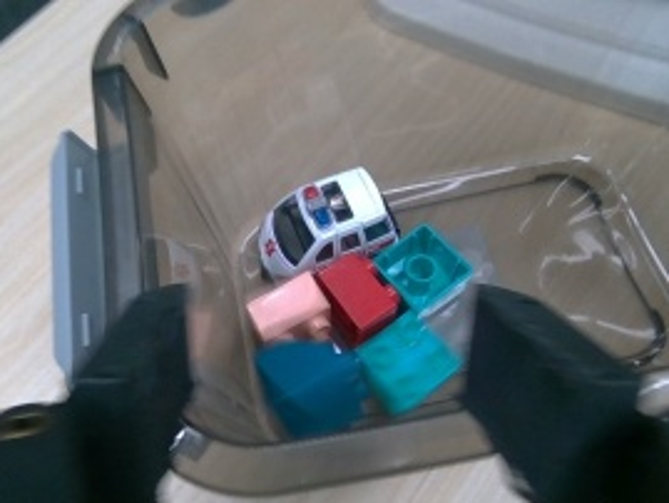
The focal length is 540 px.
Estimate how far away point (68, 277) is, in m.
0.157
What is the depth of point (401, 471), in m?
0.112
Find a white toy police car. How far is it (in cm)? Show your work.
Location: (329, 220)
Opposite edges: (259, 246), (384, 204)
Size in the image = sqrt((384 - 259)**2 + (246 - 204)**2) = 132 px
Actual size ~ 6.2 cm
Distance = focal length * actual size / size in the image = 540 * 6.2 / 132 = 25.4 cm
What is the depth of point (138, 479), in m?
0.076
